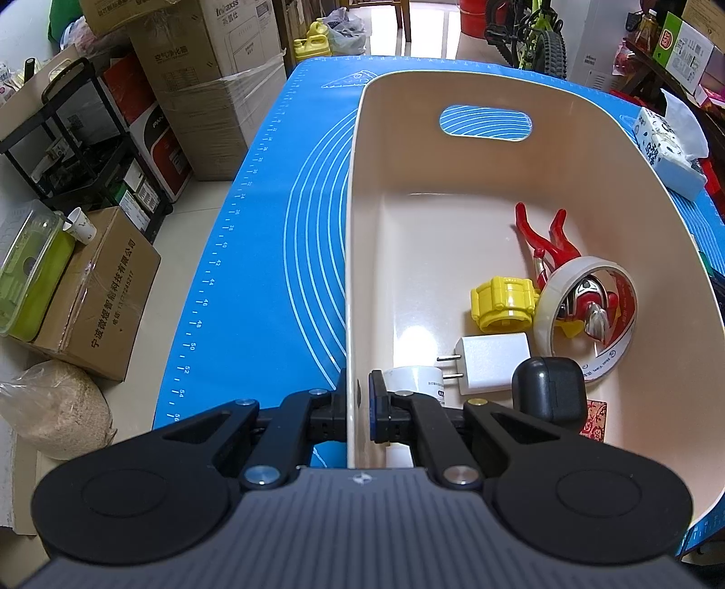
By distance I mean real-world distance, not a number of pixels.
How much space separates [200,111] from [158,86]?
0.151 meters

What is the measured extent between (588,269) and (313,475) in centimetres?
18.6

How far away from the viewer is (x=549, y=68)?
18.17 inches

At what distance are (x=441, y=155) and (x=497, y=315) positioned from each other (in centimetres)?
14.7

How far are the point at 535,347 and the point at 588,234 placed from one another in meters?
0.120

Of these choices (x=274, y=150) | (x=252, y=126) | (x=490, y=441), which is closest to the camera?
(x=490, y=441)

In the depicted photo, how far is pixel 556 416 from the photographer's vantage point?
0.446ft

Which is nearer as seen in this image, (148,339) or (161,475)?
(161,475)

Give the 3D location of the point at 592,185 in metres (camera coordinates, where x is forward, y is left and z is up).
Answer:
(0.221, -0.187, 0.094)

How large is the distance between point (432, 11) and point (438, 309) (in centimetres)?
275.2

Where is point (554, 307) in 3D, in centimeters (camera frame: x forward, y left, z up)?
(17.6, -11.1, -0.5)

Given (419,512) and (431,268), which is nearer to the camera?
(419,512)

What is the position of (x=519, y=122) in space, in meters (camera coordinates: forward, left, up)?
(0.350, -0.193, 0.221)

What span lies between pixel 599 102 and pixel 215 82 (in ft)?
2.716

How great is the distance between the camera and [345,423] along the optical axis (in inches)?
3.66

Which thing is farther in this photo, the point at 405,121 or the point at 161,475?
the point at 405,121

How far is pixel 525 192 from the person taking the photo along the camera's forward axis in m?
0.275

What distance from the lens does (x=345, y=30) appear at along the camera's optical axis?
4.075 ft

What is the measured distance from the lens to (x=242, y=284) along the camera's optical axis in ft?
0.856

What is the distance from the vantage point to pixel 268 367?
8.98 inches

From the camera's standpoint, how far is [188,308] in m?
0.254

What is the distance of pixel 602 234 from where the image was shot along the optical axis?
0.218 meters

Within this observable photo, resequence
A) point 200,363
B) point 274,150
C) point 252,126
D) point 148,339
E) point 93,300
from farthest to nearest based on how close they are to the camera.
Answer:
point 252,126
point 148,339
point 93,300
point 274,150
point 200,363
